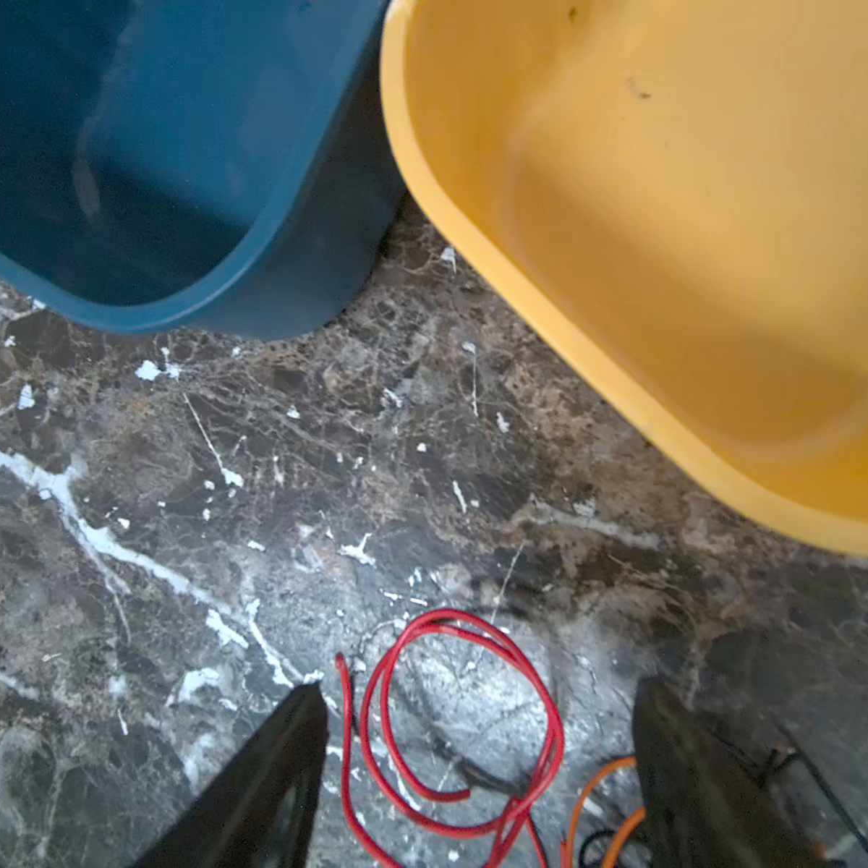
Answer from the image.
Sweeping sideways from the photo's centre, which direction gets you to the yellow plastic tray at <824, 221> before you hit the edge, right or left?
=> right
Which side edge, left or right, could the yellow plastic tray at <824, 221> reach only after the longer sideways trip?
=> left
